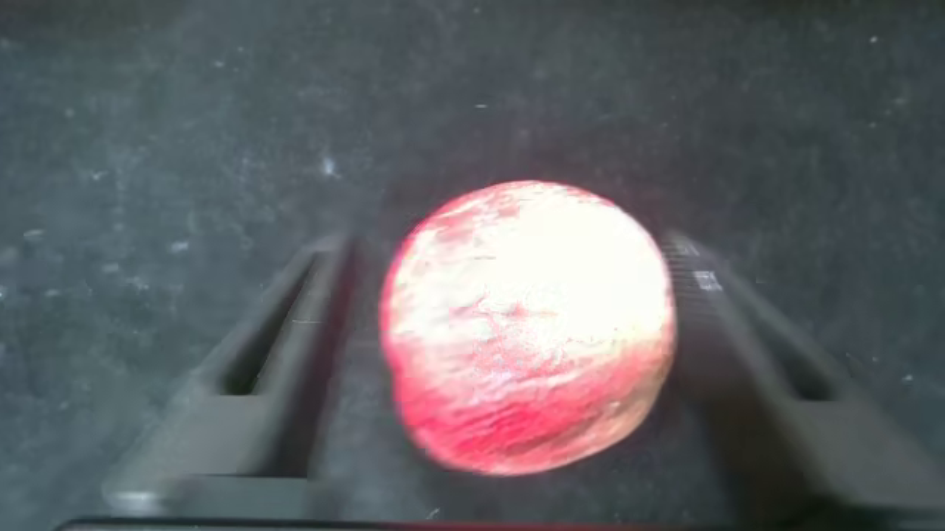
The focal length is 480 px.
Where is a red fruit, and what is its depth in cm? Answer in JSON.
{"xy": [529, 317], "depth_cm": 9.5}
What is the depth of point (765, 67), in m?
0.142
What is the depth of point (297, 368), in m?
0.090
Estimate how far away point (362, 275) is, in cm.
14.8
